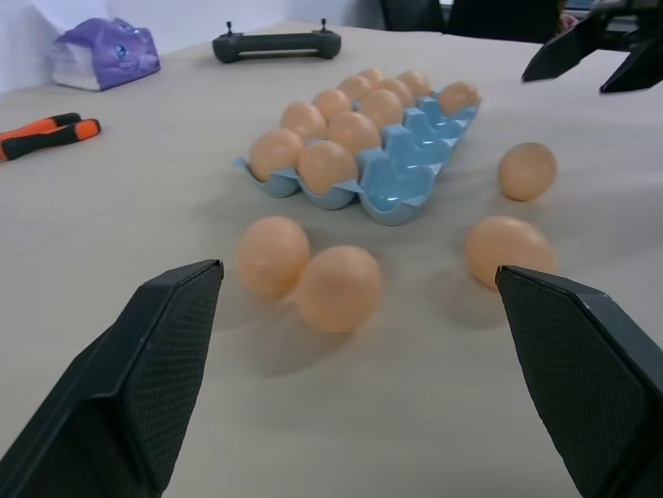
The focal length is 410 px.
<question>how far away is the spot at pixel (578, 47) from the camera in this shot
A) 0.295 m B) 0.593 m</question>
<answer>A</answer>
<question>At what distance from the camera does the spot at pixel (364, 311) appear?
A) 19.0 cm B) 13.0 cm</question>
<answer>A</answer>
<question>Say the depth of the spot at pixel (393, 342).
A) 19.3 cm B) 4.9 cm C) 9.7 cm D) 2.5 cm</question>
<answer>A</answer>
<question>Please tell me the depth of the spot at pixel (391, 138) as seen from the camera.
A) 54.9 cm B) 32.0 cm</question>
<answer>B</answer>
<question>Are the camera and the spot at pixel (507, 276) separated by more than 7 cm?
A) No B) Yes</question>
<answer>B</answer>
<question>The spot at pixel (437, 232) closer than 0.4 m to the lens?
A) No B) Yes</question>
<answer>B</answer>
